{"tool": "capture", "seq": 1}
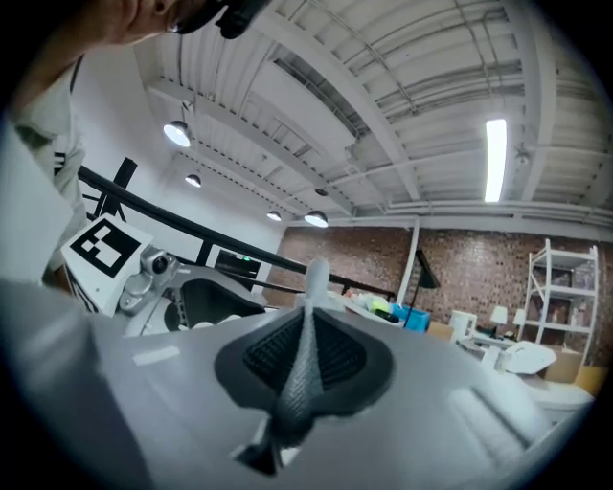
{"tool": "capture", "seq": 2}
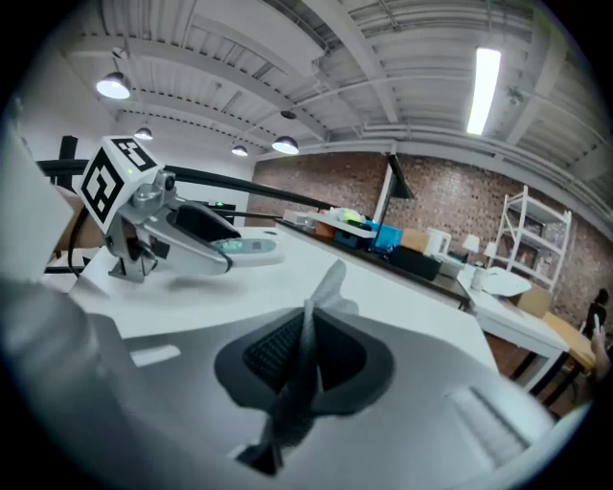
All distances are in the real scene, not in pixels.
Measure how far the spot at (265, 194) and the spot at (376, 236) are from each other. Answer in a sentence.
distance from the spot at (265, 194) to the spot at (376, 236) is roughly 0.82 m
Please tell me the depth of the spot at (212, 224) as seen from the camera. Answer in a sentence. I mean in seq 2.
Looking through the camera, the spot at (212, 224) is about 0.19 m away.
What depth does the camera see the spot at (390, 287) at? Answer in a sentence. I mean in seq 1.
The spot at (390, 287) lies at roughly 2.49 m from the camera.
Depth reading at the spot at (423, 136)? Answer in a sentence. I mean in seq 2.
The spot at (423, 136) is at a depth of 1.71 m.
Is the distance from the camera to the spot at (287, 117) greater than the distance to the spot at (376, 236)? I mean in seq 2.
yep
